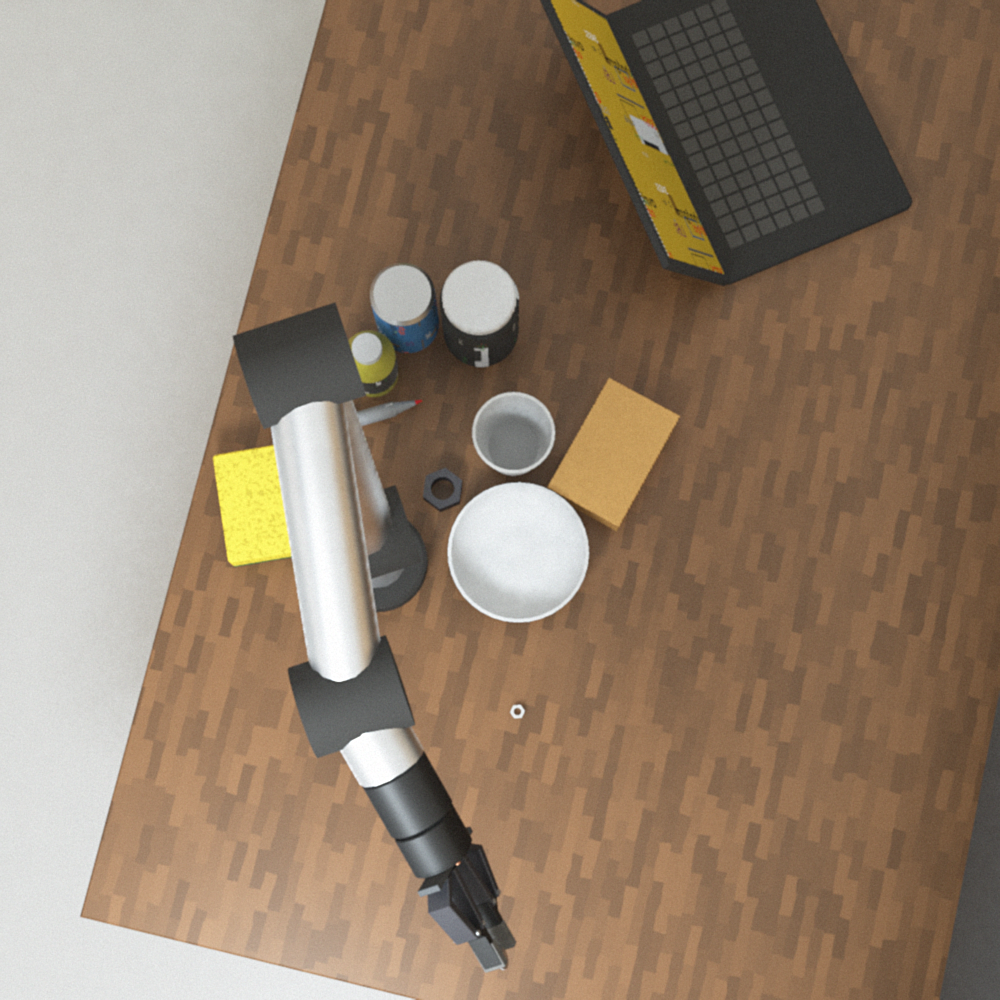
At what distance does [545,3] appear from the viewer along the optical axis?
1942 mm

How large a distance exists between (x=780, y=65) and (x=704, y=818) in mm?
813

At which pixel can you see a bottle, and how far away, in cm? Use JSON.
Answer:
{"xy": [375, 362], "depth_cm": 197.9}

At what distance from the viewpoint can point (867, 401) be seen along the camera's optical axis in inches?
81.49

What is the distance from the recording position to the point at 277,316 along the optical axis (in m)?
2.09

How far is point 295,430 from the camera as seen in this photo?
1.54 meters

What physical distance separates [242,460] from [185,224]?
0.88 meters

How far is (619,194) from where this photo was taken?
210.9 cm

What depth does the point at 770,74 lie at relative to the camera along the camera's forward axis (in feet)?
6.95

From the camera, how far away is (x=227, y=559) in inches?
80.49

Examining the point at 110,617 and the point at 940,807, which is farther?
the point at 110,617

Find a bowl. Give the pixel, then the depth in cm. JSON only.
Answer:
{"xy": [518, 552], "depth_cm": 204.0}

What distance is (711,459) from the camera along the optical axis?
81.11 inches

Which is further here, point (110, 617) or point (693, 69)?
point (110, 617)

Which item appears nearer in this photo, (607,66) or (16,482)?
(607,66)

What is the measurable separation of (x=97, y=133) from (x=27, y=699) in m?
0.82

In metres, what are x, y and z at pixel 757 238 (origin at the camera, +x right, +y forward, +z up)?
(0.276, 2.088, 0.280)

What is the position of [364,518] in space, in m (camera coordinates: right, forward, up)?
(-0.122, 1.758, -0.017)

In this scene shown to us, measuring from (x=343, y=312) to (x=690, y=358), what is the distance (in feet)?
1.23
